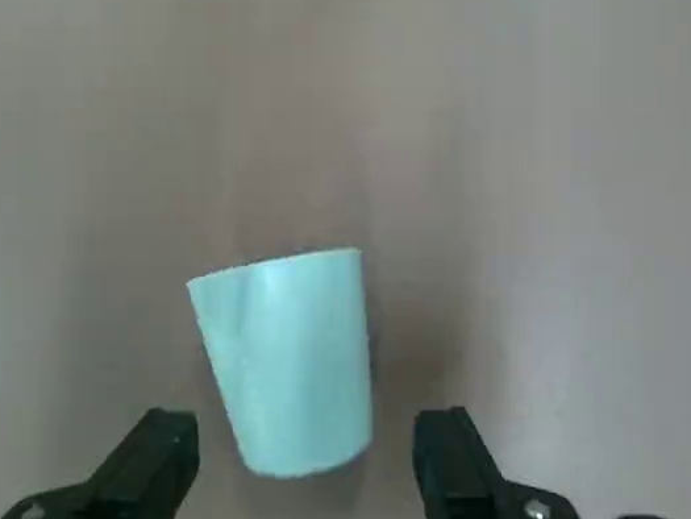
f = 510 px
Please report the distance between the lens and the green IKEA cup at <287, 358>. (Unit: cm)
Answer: 19.4 centimetres or so.
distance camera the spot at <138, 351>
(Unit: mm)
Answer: That's 270 millimetres.
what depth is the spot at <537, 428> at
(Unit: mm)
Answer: Somewhere near 229 millimetres.
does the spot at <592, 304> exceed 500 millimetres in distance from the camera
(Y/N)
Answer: N
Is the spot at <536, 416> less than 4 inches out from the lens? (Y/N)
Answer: N
